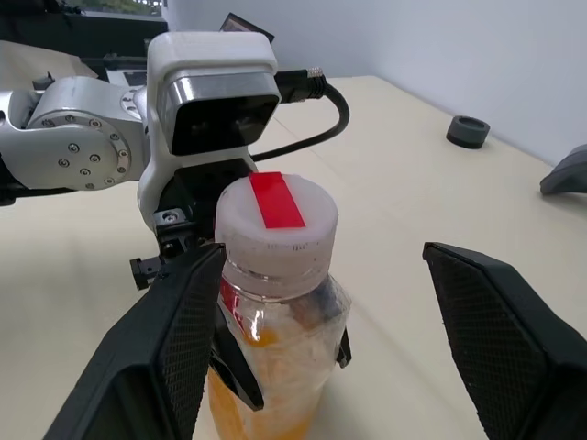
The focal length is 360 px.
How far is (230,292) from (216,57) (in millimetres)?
84

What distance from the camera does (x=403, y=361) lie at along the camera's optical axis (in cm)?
26.2

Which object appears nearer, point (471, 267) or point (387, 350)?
point (471, 267)

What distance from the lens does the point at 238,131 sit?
14.8 centimetres

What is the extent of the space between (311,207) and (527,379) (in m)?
0.08

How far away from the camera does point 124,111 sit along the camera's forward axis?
19.3 centimetres

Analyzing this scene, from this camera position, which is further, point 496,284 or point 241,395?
point 241,395

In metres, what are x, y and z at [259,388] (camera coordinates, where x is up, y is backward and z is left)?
(-0.065, -0.139, 0.011)

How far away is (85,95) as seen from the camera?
7.47 inches

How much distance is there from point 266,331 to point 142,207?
0.10 m

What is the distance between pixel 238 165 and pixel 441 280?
0.11m

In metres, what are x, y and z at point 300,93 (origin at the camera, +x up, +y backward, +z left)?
(0.054, -0.156, -0.005)

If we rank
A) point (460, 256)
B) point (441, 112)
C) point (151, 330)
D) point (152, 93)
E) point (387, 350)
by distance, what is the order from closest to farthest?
1. point (151, 330)
2. point (460, 256)
3. point (152, 93)
4. point (387, 350)
5. point (441, 112)

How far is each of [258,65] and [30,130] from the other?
0.13m

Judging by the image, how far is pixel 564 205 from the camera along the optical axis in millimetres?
480

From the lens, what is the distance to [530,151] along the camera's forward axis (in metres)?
0.59

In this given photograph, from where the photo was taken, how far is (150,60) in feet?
0.41

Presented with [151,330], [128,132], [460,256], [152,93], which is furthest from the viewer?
[128,132]

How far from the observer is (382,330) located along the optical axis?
282mm

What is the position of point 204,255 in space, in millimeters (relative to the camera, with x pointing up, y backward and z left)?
(-9, -88, 20)

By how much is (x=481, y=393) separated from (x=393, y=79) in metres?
0.81

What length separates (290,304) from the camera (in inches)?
5.11

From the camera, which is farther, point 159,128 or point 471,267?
point 159,128
